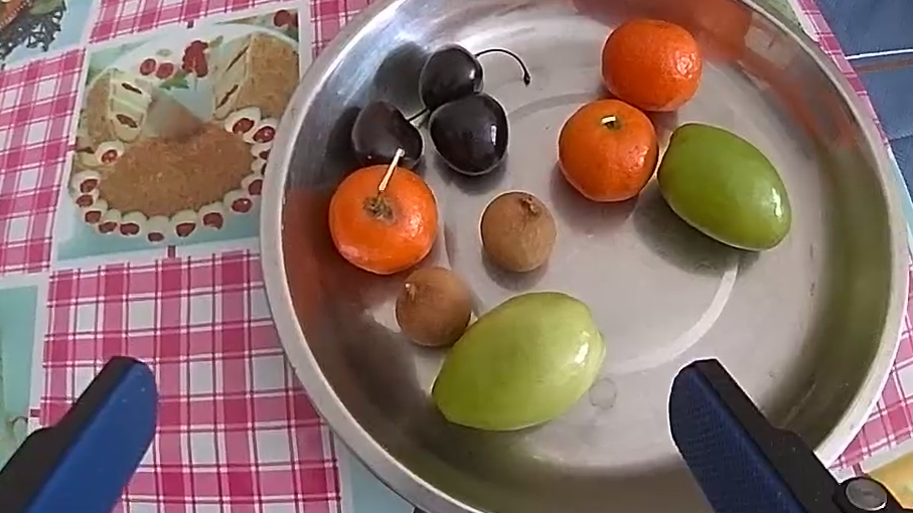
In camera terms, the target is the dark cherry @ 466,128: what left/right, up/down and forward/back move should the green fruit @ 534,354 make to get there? Left 1.5cm, then up 6.9cm, then forward 5.4cm
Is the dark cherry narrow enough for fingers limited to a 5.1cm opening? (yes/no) Yes
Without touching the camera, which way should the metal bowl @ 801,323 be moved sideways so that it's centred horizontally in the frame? Left
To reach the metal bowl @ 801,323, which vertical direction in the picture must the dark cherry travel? Down
